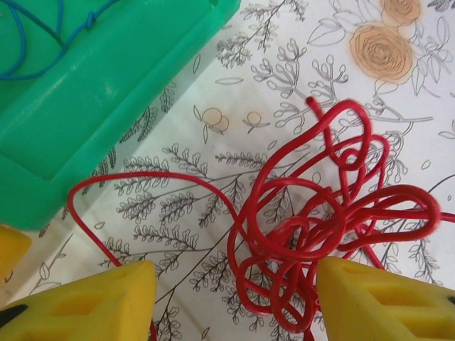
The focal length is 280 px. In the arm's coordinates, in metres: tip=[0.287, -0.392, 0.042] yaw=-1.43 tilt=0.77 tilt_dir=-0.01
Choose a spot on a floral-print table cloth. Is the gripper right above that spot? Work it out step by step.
Floral-print table cloth: at (381, 53)
Going straight down, the gripper lands at: (227, 270)
Gap right in the picture ≈ 0.089 m
Gap up in the picture ≈ 0.116 m
Picture right, in the arm's axes = (cos(yaw), sin(yaw)) = (cos(-1.43), sin(-1.43)) = (0.140, -0.990)
Picture up, in the arm's axes = (-sin(yaw), cos(yaw)) = (0.990, 0.140)
Move = gap right · picture right + gap up · picture up = 0.089 · (0.140, -0.990) + 0.116 · (0.990, 0.140) = (0.127, -0.072) m
Target = tip + move = (0.287, -0.392) + (0.127, -0.072) = (0.414, -0.464) m
Length of the move = √(0.127² + (-0.072)²) = 0.146 m
Lined up (within 0.02 m)? 0.146 ≥ 0.02, so no
